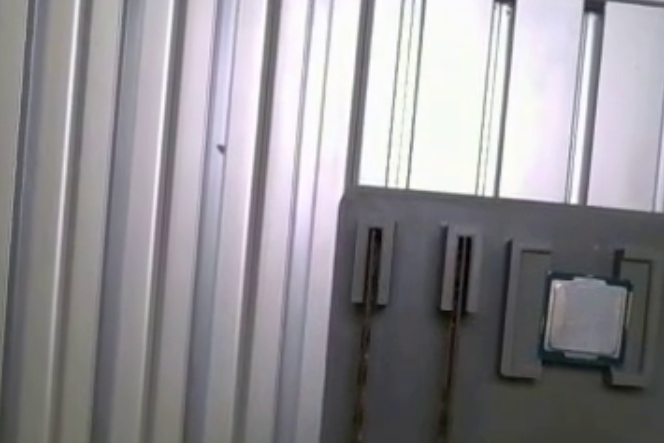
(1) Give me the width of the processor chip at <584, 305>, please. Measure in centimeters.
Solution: 3.5 cm
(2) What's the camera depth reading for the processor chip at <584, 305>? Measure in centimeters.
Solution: 30.6 cm
